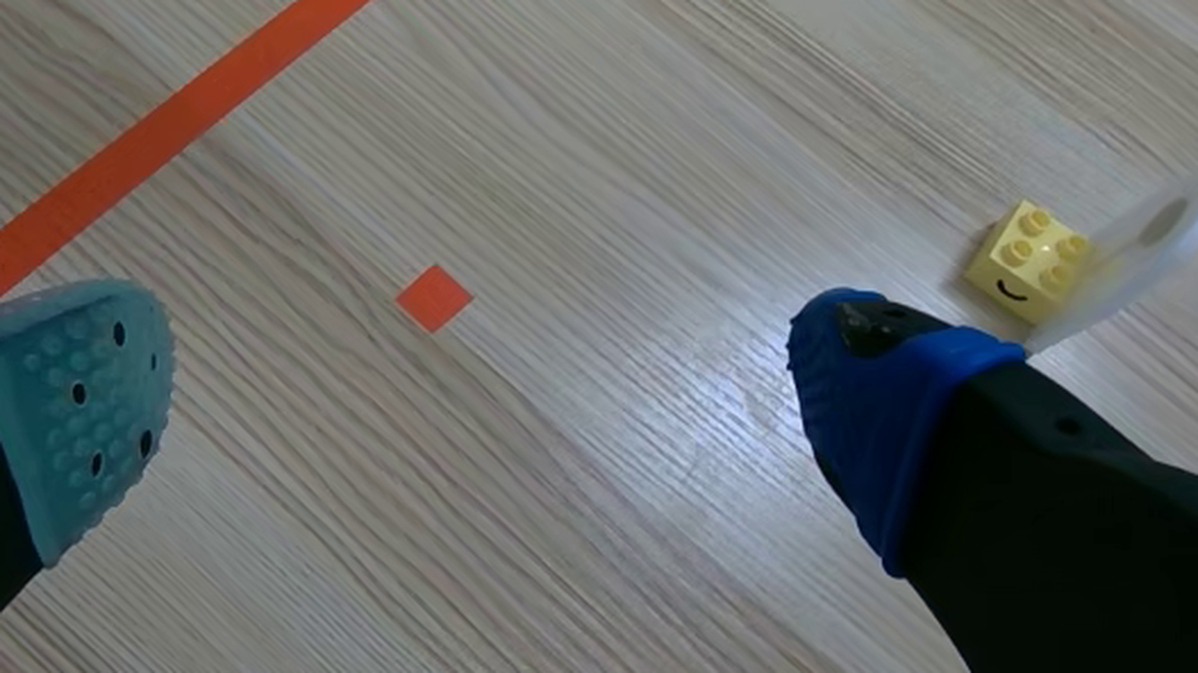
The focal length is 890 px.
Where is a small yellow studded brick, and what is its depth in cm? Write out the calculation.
Pixel: (1028, 262)
Endpoints: (988, 233), (1070, 290)
Size in the image = √((1070 − 988)² + (290 − 233)²) = 100 px
True size ≈ 3.6 cm
Distance from the camera = focal length × true size ÷ size in the image = 890 × 3.6 ÷ 100 = 32.0 cm
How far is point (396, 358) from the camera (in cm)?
30.9
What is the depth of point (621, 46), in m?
0.369
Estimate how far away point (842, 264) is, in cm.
34.7
